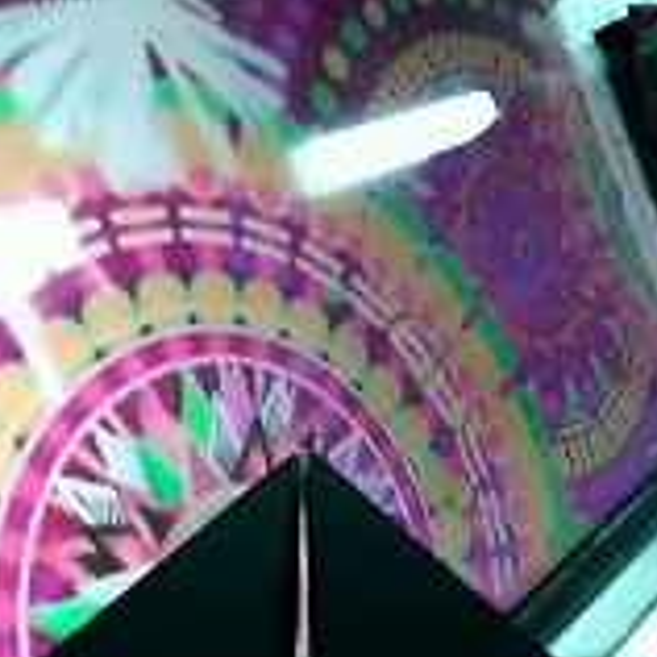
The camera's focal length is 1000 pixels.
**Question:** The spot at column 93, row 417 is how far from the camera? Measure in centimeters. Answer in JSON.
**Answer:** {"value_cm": 50.2}

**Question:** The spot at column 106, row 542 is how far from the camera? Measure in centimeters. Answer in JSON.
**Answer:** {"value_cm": 49.2}

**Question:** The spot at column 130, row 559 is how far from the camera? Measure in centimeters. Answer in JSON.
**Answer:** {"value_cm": 49.9}

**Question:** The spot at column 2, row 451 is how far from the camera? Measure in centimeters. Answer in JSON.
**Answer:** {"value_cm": 46.7}

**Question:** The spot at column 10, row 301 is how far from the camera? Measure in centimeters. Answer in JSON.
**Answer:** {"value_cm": 48.4}

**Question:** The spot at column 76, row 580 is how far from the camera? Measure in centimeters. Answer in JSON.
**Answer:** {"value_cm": 47.8}

